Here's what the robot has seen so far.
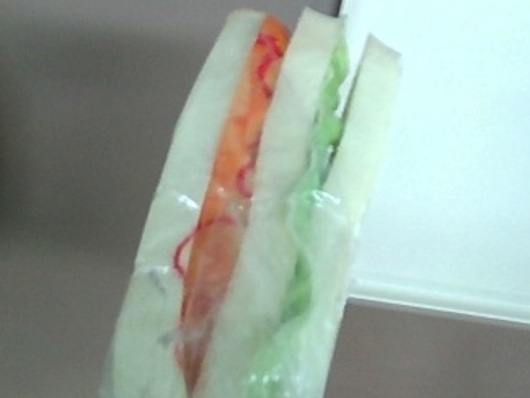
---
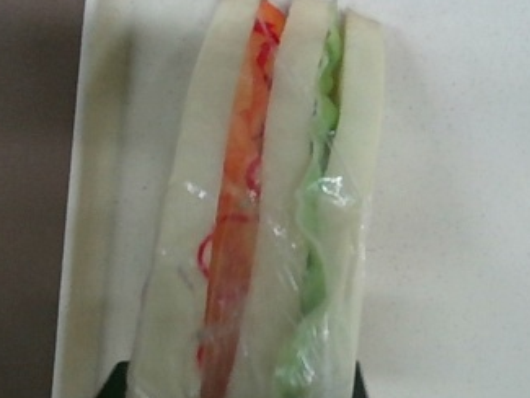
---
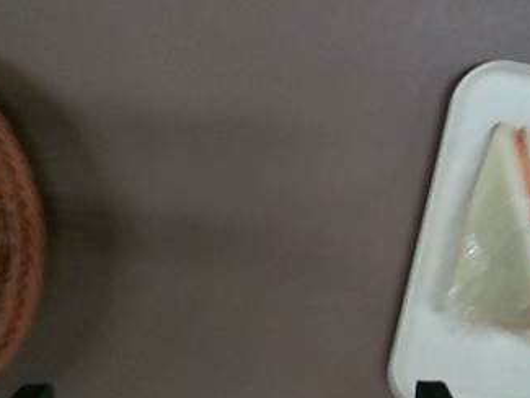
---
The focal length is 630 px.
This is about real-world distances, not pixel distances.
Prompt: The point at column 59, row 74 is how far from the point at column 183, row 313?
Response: 7.8 inches.

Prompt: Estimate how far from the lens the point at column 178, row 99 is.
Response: 18.0 inches.

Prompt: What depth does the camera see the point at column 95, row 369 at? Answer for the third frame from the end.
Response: 20.3 inches.

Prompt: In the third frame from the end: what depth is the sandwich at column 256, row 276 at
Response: 5.2 inches.

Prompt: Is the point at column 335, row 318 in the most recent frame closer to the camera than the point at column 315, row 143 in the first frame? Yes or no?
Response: No.

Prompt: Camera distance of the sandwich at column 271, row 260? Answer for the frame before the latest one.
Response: 5.3 inches.

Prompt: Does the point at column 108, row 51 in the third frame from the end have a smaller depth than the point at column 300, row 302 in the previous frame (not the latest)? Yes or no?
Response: No.

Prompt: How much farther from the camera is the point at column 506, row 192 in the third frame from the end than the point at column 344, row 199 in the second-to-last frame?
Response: 13.0 inches.

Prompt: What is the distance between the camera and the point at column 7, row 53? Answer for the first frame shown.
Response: 17.3 inches.

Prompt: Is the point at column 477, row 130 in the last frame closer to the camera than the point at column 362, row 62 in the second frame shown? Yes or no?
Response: No.

